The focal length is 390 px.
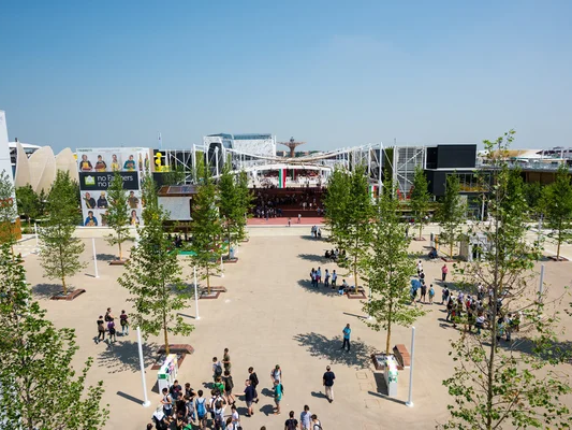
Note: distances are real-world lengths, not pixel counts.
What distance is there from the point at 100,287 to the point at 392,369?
59.8 ft

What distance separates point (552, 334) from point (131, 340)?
1518cm

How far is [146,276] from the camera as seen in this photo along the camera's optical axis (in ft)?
44.5

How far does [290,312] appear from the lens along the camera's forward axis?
62.5 feet

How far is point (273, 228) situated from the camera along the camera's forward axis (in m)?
43.0

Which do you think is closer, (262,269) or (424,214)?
(262,269)

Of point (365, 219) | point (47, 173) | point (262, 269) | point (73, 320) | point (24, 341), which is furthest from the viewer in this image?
point (47, 173)

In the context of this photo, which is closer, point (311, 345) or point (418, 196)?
point (311, 345)

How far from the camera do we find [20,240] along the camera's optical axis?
121 ft

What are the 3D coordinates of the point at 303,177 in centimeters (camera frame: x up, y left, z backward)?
(751, -351, -7828)

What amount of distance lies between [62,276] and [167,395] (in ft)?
44.4

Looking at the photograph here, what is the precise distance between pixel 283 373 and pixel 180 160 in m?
63.3

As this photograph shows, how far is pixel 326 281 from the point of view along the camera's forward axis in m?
22.7

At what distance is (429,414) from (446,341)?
5236mm

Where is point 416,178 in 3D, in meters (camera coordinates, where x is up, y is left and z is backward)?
(3.37, -12.29, -36.04)

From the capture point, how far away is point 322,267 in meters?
26.9

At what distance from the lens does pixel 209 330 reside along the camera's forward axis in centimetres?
1711

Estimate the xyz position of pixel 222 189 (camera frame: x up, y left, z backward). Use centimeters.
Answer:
(185, 466, -2844)

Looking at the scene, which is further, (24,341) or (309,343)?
(309,343)

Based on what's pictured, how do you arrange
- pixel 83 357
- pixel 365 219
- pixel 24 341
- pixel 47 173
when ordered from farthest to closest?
pixel 47 173
pixel 365 219
pixel 83 357
pixel 24 341

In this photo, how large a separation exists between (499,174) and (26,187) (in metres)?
58.8

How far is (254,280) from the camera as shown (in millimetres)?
24223

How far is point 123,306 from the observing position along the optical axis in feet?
65.5
